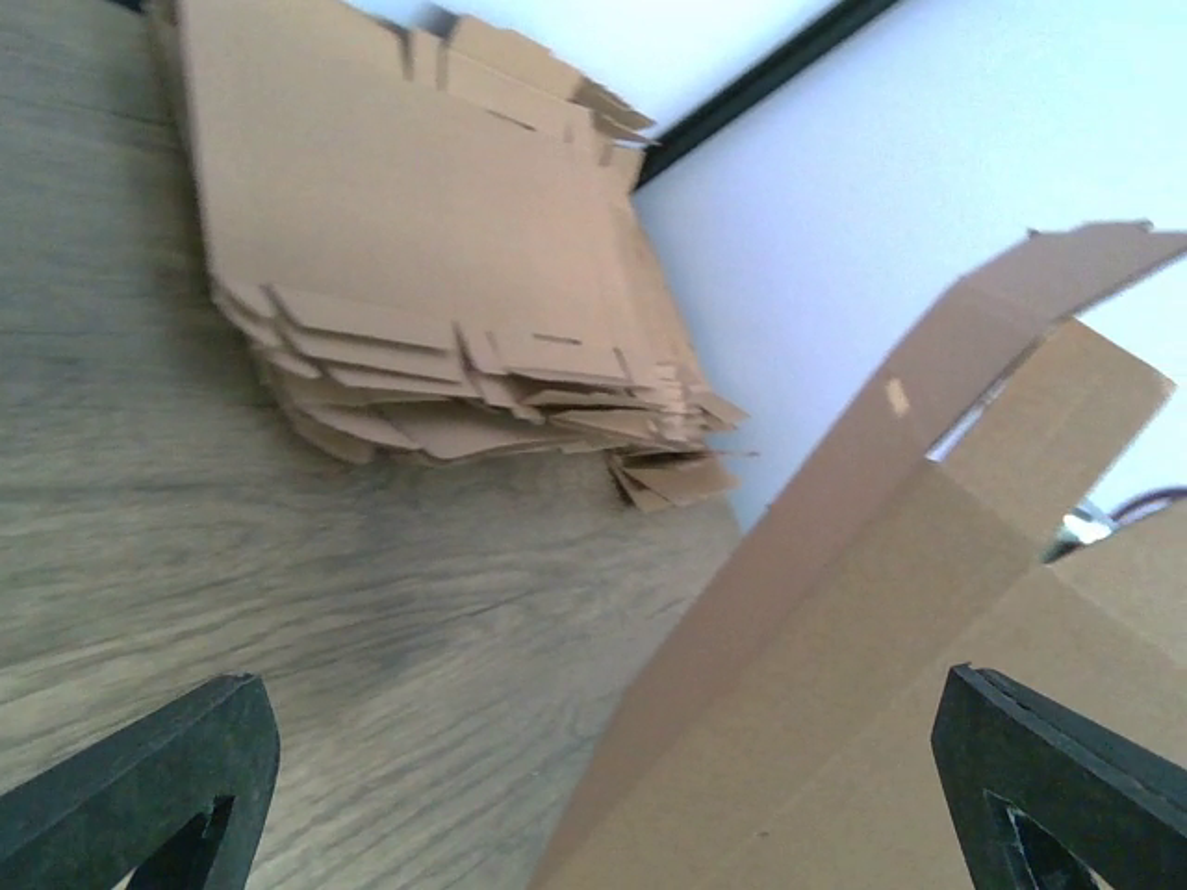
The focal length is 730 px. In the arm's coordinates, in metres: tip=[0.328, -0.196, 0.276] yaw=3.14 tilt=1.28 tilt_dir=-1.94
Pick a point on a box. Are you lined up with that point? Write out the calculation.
Box: pixel (842, 573)
Going straight down, the gripper lands: left of the picture
Offset right in the picture ~ 0.078 m
Offset up in the picture ~ 0.051 m
Picture right, in the arm's axes = (cos(yaw), sin(yaw)) = (cos(3.14), sin(3.14)) = (-1.000, 0.002)
Picture up, in the arm's axes = (-sin(yaw), cos(yaw)) = (-0.002, -1.000)
Move = offset right * picture right + offset up * picture up = 0.078 * (-1.000, 0.002) + 0.051 * (-0.002, -1.000) = (-0.078, -0.051) m
Goal = tip + move = (0.328, -0.196) + (-0.078, -0.051) = (0.250, -0.247) m
Length of the move = sqrt((-0.078)**2 + (-0.051)**2) = 0.093 m
Lined up (within 0.02 m)? 0.093 >= 0.02, so no
